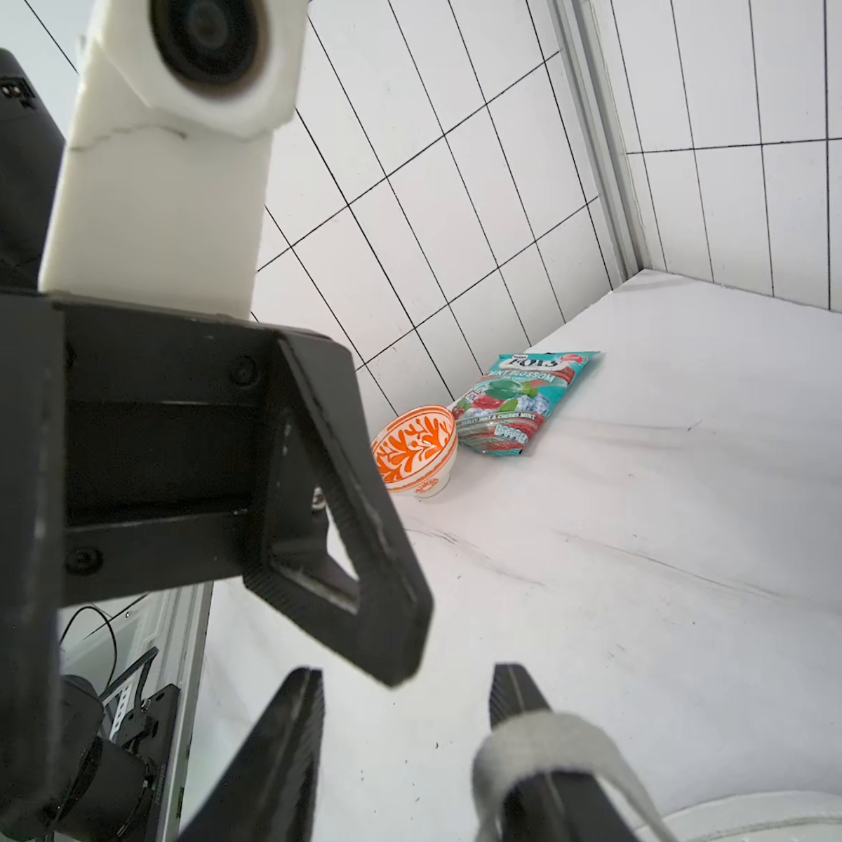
sideways move needed to align with the orange patterned bowl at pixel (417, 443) (mm)? Format: JSON Use signs: + is right. Answer: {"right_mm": 11}
Guess how far the packet is from the lens. Answer in mm. Format: JSON Answer: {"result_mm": 521}
Would moving the gripper 200 mm in its pointing direction leave it still before the orange patterned bowl? Format: JSON Answer: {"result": true}
If I wanted my jaws lined up with the packet, how far would I slide sideways (mm)? Format: JSON Count right as positive. Answer: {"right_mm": 103}
